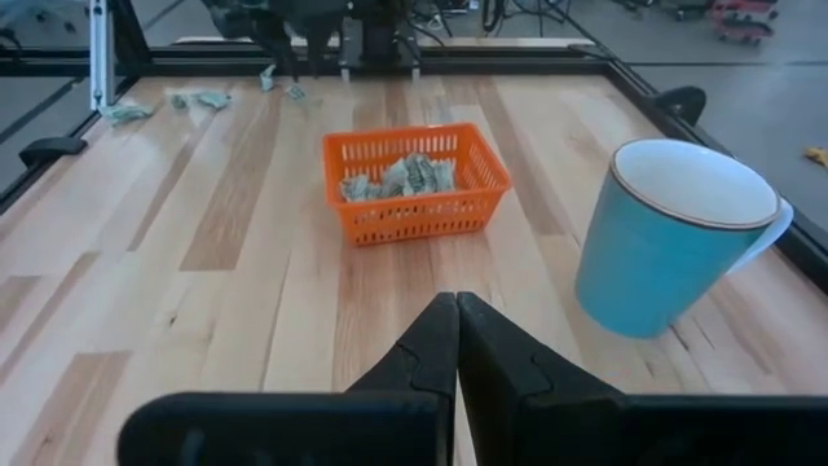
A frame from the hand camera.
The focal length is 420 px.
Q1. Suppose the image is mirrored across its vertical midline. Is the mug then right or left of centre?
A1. Left.

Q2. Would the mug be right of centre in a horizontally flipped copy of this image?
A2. No.

